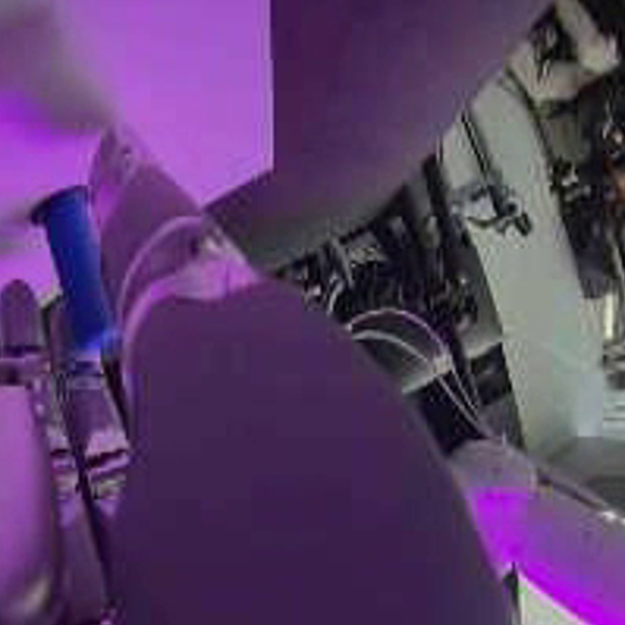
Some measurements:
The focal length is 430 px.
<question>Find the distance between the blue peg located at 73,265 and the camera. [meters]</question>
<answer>0.117</answer>
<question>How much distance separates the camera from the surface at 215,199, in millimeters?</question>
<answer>228</answer>
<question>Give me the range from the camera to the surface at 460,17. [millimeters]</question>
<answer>190</answer>
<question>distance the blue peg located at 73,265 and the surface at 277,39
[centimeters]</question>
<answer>9.1</answer>
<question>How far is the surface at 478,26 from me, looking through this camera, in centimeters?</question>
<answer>20.7</answer>
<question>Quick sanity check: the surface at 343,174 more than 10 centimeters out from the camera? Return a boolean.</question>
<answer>True</answer>
